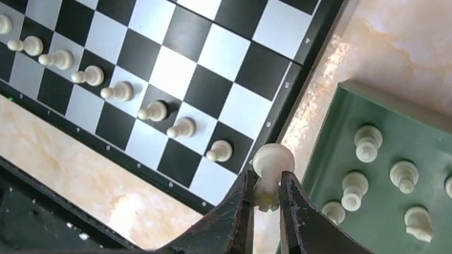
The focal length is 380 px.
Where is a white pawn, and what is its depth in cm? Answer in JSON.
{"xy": [122, 92], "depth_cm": 28.9}
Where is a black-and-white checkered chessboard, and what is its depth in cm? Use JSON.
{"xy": [199, 4], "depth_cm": 26.7}
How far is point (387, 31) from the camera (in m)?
0.254
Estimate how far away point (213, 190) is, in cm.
29.4
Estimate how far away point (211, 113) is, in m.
0.281
